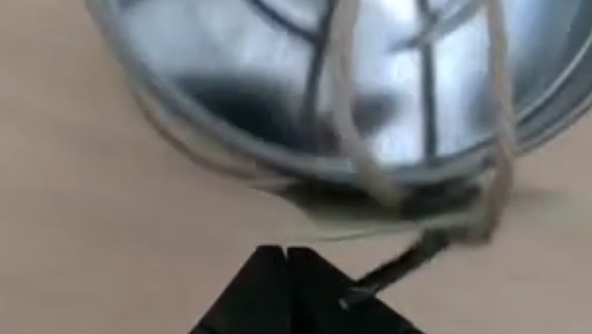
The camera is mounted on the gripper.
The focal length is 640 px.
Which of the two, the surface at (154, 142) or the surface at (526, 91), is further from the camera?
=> the surface at (154, 142)
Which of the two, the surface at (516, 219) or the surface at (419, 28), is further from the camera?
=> the surface at (516, 219)
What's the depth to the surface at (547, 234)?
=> about 17.6 cm
